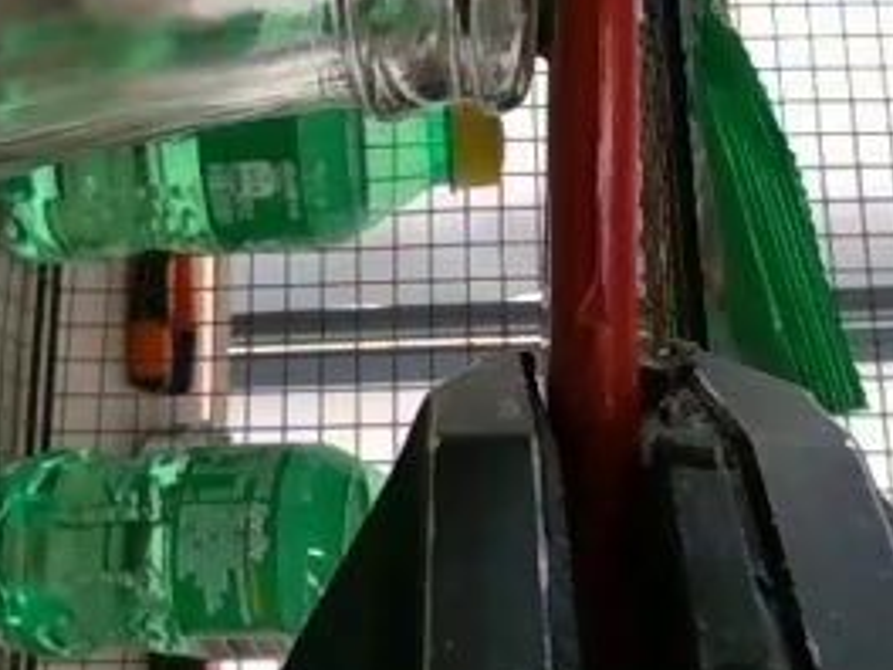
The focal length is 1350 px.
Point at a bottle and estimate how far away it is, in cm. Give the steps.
Location: (204, 553)
Opposite edges: (162, 452), (165, 651)
Span in pixels = √((165 − 162)² + (651 − 452)²) = 199 px
Actual span ≈ 5.5 cm
Depth = focal length × actual span ÷ span in pixels = 1350 × 5.5 ÷ 199 = 37.3 cm
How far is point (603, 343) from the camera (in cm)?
8.1
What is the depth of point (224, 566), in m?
0.36
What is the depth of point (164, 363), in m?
0.53
